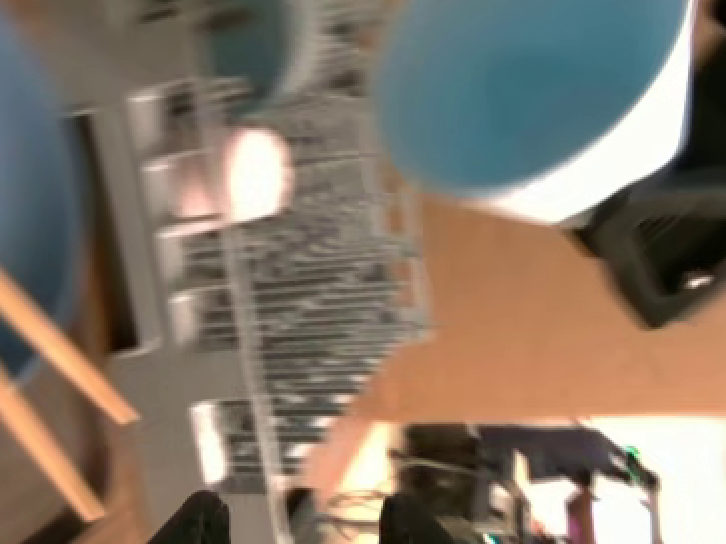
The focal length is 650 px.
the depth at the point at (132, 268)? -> The point at (132, 268) sits about 382 mm away.
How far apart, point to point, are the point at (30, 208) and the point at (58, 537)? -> Close to 184 mm.
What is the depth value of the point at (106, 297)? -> Roughly 397 mm.
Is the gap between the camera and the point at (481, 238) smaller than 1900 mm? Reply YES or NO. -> YES
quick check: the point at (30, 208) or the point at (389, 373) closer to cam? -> The point at (30, 208), by the look of it.
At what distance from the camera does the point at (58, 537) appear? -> It's roughly 342 mm from the lens.
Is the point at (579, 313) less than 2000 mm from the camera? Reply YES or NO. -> YES
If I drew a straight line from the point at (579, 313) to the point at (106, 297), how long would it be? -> Around 685 mm.
